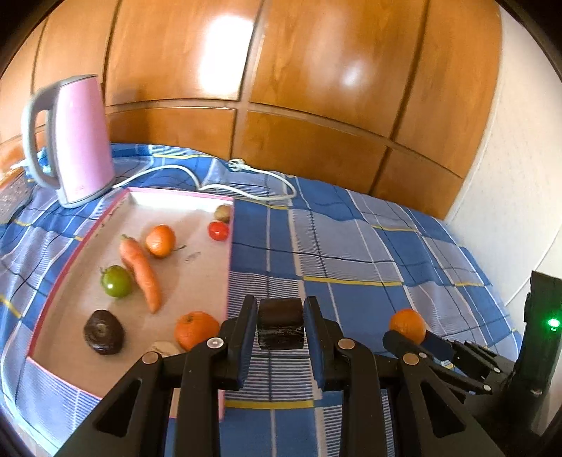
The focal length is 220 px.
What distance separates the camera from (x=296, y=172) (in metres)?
0.518

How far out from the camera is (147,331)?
16.2 cm

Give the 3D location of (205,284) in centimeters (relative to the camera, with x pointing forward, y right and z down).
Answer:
(22.4, -8.0, 4.3)

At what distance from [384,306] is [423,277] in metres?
0.125

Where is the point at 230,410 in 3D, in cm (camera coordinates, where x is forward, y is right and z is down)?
(13.1, -3.8, 13.1)

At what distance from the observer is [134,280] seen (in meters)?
0.194

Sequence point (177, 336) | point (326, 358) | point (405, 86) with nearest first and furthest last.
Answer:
point (326, 358), point (177, 336), point (405, 86)

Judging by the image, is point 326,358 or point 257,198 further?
point 257,198

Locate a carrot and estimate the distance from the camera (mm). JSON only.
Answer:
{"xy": [140, 270], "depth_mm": 188}

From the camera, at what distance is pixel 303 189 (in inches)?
18.24

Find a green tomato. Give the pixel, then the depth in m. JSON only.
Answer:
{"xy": [116, 281], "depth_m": 0.165}

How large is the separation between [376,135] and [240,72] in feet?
1.184

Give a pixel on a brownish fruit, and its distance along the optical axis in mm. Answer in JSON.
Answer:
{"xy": [223, 212], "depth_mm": 306}

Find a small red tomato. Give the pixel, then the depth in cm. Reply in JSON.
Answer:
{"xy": [218, 230], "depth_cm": 27.1}

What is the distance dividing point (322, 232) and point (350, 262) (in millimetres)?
72

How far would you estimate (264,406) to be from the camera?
0.456 ft

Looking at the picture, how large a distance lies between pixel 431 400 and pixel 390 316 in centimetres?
22.1

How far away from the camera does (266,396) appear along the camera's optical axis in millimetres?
147

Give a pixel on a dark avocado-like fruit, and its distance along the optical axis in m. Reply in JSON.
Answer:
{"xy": [103, 332], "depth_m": 0.125}

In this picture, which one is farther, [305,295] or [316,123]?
[316,123]

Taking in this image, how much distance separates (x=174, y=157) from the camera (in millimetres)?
435

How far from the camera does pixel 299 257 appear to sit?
0.984 feet
